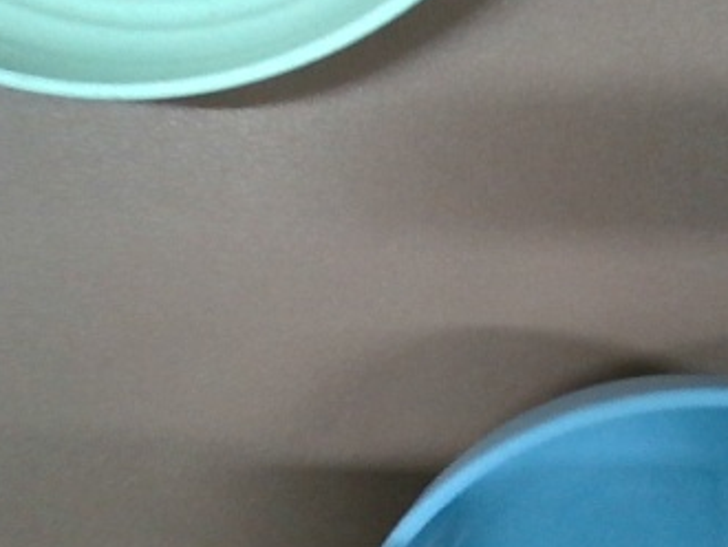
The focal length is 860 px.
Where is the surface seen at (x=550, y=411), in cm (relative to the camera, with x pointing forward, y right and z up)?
(16.0, 3.6, -2.7)

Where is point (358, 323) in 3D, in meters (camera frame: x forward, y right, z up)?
(0.200, -0.001, -0.012)

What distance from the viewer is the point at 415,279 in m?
0.196

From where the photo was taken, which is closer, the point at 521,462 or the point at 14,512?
the point at 521,462

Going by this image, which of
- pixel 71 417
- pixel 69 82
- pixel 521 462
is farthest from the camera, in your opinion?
pixel 71 417

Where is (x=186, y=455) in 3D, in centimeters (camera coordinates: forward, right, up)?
(21.3, -4.3, -4.5)

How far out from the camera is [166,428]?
8.37 inches

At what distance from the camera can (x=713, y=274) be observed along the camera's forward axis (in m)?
0.184

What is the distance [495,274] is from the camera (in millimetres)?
192

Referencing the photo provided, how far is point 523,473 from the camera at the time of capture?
19.3cm

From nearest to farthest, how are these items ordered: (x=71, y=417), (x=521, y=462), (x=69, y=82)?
(x=69, y=82), (x=521, y=462), (x=71, y=417)

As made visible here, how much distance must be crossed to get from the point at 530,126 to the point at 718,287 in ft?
0.182

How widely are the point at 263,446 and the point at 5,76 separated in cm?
9.7

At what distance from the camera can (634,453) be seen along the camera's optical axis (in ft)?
0.616

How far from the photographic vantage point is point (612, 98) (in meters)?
0.181

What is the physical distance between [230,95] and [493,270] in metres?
0.069

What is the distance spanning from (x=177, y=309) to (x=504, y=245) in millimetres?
77

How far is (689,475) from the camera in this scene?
187mm

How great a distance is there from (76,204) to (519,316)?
0.104m

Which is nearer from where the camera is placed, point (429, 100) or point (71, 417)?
point (429, 100)

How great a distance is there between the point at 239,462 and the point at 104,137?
0.266 feet

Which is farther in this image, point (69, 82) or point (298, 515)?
point (298, 515)

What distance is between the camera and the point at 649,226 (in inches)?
7.27
